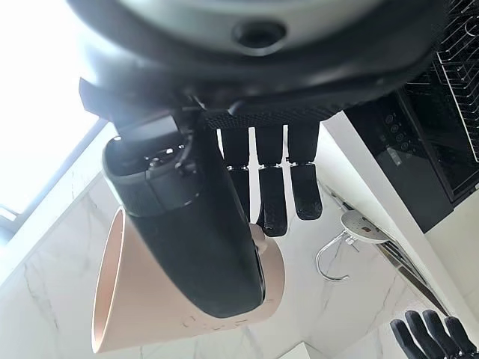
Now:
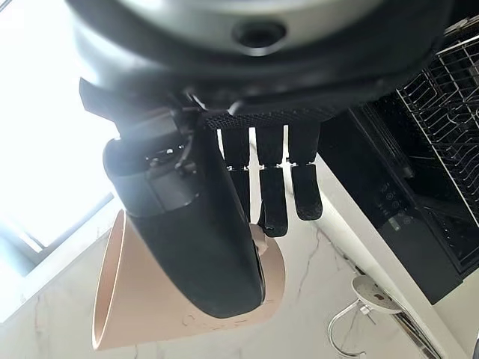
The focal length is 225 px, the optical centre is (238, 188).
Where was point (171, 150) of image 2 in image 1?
moved
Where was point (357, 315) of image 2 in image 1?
[341, 245]
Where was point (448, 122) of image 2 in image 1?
[464, 34]
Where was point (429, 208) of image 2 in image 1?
[432, 138]
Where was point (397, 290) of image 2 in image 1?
[393, 224]
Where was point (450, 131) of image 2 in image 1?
[465, 46]
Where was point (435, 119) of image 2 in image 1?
[452, 31]
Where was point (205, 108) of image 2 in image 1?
on the gripper
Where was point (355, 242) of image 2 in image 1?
[353, 181]
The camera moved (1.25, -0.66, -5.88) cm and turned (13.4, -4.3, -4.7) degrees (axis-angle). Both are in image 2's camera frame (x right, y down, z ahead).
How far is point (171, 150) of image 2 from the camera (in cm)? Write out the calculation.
Match in image 1: it moved, so can't triangulate
Depth ≈ 6.0 cm
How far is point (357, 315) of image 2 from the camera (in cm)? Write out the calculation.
Match in image 1: (341, 245)
Lens distortion: small
Corrected for the turn = (341, 245) rotated by (-13.4, 4.3, 4.7) degrees = (366, 320)
Disparity in x = 366 - 357 = 9 px, too small to triangulate
Depth ≈ 110.4 cm
